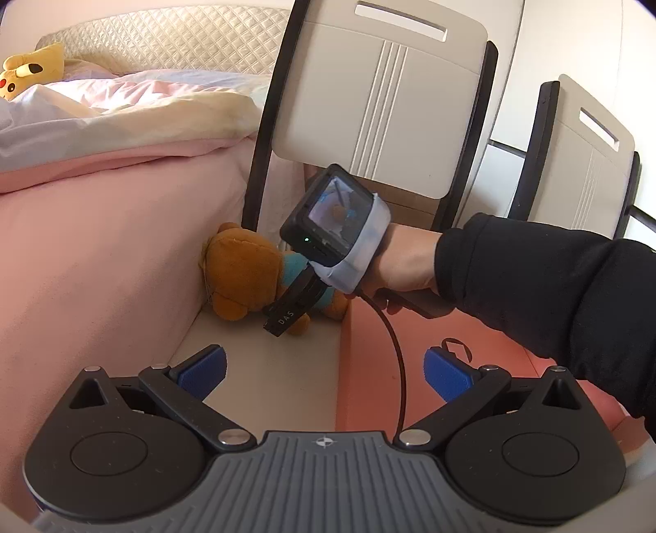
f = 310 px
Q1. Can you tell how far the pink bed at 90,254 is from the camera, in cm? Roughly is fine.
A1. From where the picture was taken, the pink bed at 90,254 is about 18 cm away.

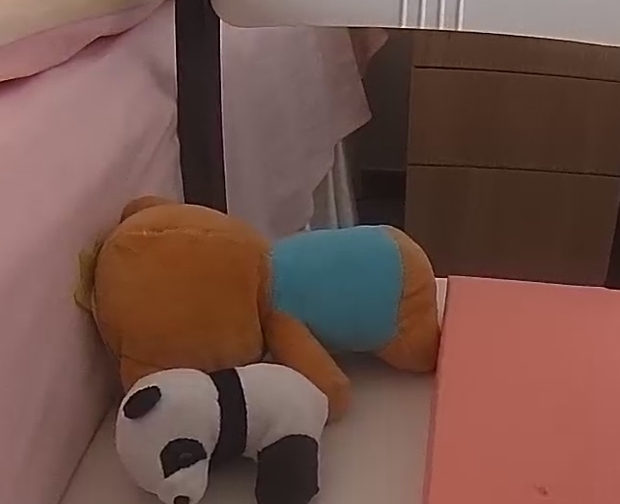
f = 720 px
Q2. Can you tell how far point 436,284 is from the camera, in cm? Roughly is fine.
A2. From where the picture was taken, point 436,284 is about 41 cm away.

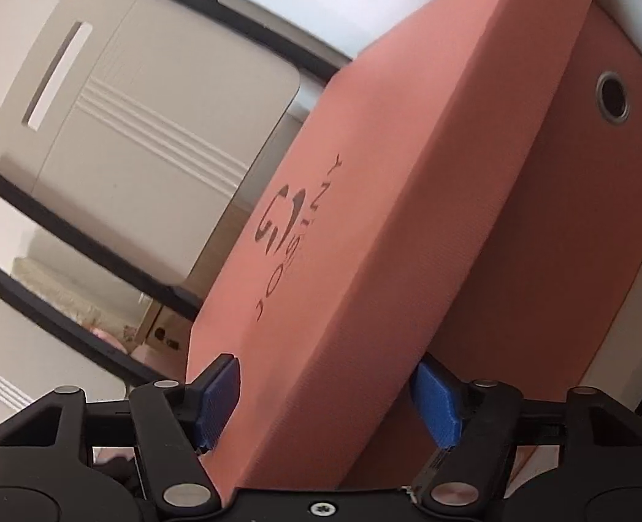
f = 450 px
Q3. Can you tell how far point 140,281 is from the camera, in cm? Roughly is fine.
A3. From where the picture was taken, point 140,281 is about 50 cm away.

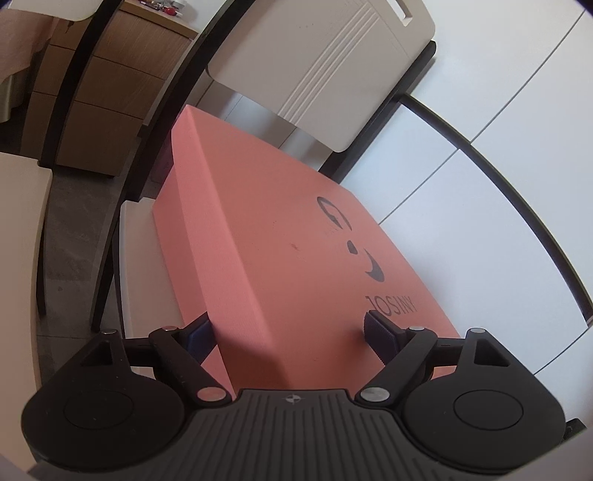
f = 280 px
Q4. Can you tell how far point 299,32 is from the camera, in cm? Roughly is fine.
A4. From where the picture was taken, point 299,32 is about 27 cm away.

